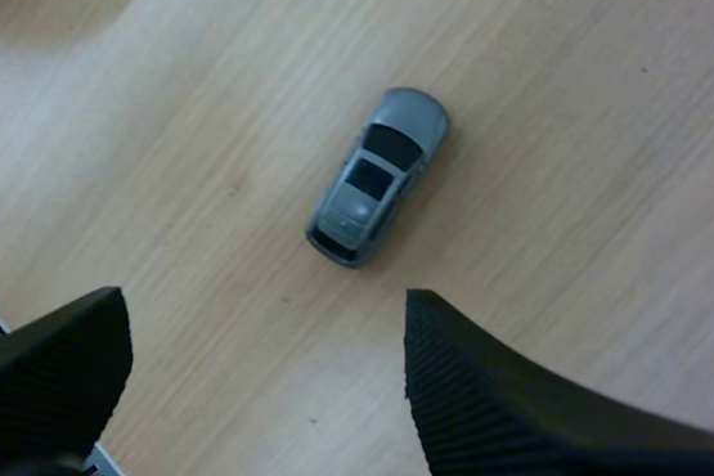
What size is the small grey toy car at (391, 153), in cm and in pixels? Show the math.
Physical span ≈ 6.7 cm
Edges: (329, 258), (427, 94)
Span in the image = √((427 − 329)² + (258 − 94)²) = 191 px
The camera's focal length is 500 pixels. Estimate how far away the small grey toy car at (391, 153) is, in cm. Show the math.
Distance from the camera = focal length × physical span ÷ span in the image = 500 × 6.7 ÷ 191 = 17.5 cm
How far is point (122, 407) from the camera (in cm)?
20.5
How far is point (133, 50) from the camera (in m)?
0.223
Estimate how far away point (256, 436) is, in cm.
19.0
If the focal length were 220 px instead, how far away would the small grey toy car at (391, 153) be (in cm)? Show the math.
Distance from the camera = focal length × physical span ÷ span in the image = 220 × 6.7 ÷ 191 = 7.7 cm
